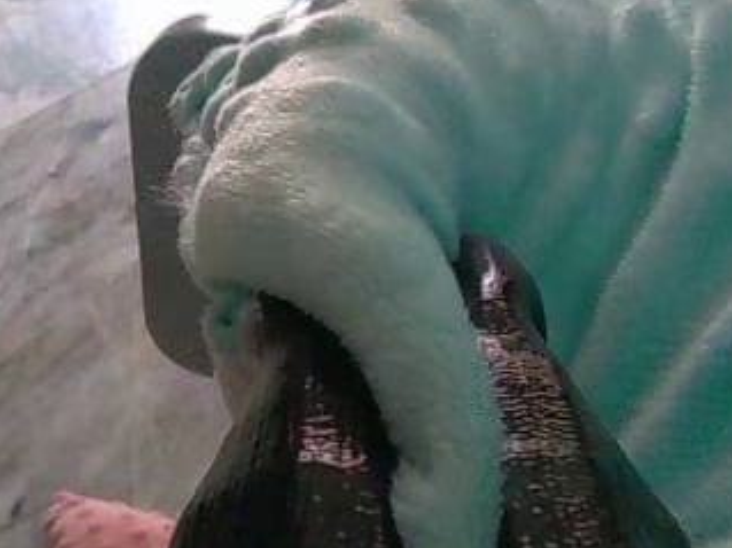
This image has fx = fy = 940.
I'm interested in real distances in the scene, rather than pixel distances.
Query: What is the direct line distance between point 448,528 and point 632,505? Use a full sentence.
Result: Between point 448,528 and point 632,505, the distance is 1.2 cm.
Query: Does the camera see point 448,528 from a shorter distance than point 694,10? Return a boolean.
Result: True
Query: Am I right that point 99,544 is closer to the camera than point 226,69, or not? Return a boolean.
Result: False
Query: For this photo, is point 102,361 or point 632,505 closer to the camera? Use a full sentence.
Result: Between point 102,361 and point 632,505, the one that comes first in depth is point 632,505.
